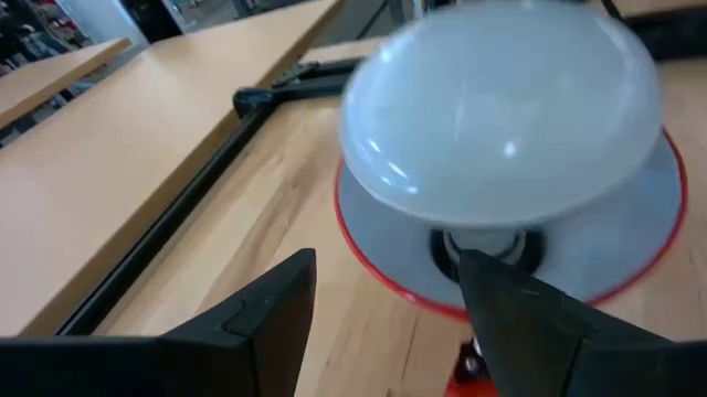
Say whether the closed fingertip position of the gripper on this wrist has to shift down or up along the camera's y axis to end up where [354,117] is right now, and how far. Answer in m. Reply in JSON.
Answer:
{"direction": "up", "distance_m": 0.049}

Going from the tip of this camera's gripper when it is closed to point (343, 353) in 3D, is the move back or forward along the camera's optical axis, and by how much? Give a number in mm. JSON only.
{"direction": "forward", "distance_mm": 133}

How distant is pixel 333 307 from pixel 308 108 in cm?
33.0

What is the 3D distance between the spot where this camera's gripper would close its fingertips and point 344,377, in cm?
15.6

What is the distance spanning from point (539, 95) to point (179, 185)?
19.66 inches

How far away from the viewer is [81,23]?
3724 millimetres

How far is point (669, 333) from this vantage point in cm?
19.3

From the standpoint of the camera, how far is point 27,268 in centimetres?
44.2

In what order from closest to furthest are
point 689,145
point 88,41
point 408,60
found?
point 408,60 < point 689,145 < point 88,41

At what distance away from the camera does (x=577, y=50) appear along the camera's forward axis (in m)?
0.107

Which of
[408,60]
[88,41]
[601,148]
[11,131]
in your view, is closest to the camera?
[601,148]

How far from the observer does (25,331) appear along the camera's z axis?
1.180 ft

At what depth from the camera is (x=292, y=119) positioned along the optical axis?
1.674 ft

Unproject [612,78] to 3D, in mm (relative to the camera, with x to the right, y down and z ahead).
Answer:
(73, -35, 100)

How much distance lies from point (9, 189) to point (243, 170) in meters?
0.559

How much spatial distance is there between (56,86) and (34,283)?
34.37 inches

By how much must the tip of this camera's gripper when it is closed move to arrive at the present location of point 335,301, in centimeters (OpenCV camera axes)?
(-2.6, 5.7, 16.5)

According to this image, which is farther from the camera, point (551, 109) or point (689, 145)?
point (689, 145)

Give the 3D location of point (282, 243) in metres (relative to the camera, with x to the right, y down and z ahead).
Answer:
(-0.070, 0.039, 0.337)

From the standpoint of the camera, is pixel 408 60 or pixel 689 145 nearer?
pixel 408 60

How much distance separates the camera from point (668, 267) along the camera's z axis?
0.710 ft

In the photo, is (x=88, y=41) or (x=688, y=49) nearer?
(x=688, y=49)

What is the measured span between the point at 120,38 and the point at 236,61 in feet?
2.261

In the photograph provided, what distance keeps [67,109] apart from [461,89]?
1201mm

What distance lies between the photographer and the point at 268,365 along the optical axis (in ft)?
0.210

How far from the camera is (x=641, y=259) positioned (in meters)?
0.120

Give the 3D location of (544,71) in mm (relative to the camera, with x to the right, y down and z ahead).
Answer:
(56, -39, 106)
